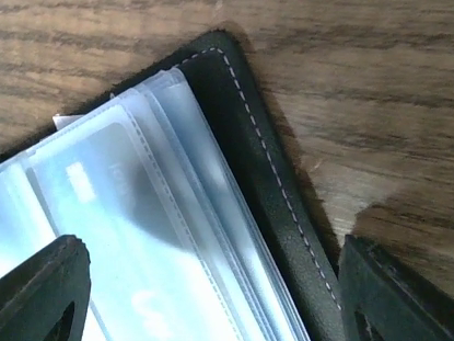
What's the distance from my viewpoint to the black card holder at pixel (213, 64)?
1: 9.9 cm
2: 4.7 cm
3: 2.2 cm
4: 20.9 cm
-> 1
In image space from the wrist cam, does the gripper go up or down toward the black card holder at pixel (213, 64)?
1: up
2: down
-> 1
